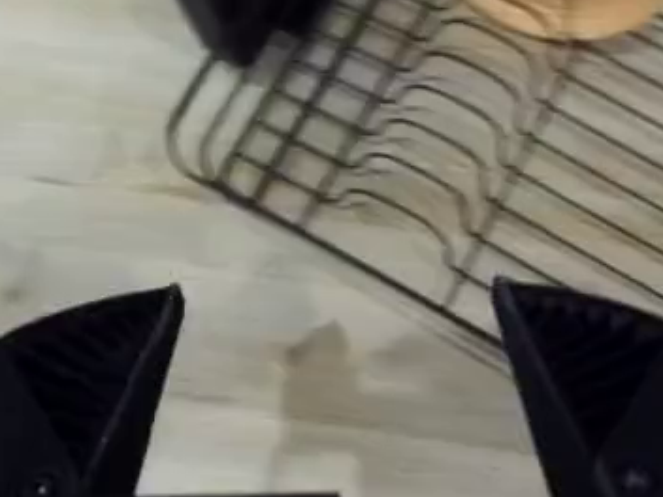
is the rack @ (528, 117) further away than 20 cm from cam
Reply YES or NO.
YES
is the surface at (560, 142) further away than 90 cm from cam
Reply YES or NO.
NO
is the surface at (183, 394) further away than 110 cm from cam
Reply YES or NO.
NO
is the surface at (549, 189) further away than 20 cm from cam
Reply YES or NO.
YES
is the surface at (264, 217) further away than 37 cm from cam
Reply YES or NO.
YES
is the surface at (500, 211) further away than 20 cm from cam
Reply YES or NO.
YES
